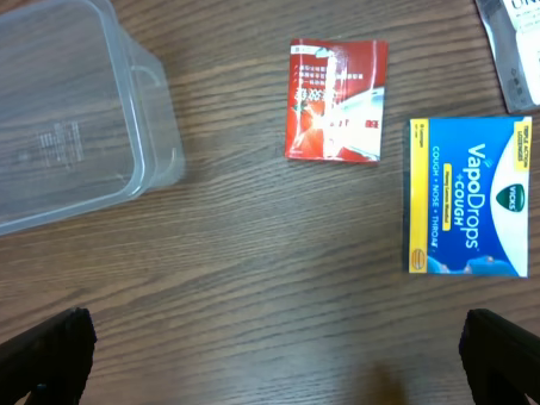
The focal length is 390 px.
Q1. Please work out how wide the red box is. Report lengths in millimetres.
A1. roughly 68 mm

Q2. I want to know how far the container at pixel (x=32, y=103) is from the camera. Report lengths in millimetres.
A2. roughly 352 mm

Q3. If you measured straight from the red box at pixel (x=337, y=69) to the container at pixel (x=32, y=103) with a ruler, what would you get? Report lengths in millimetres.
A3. roughly 277 mm

